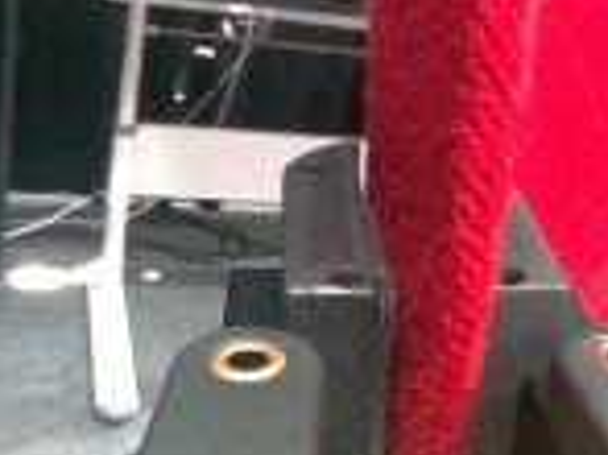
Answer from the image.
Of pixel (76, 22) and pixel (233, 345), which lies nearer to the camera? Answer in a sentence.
Looking at pixel (76, 22) and pixel (233, 345), what sits nearer the lens is pixel (233, 345).
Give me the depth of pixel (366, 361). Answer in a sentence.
From where the picture was taken, pixel (366, 361) is about 0.084 m away.
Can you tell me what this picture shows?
A close view of a red fabric item among dark grey gripper parts, with a pale table-like frame and cables on a grey floor behind.
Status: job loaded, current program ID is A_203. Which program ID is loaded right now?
A_203
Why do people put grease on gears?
Grease reduces friction and wear between the gear teeth as they turn.
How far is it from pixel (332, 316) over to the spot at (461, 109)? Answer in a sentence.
Between pixel (332, 316) and the spot at (461, 109), the distance is 0.023 m.
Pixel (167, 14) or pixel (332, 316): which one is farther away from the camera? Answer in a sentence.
Of pixel (167, 14) and pixel (332, 316), the one with the larger depth is pixel (167, 14).
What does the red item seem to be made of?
It looks like a woven or textured fabric.
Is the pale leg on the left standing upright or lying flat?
Standing upright
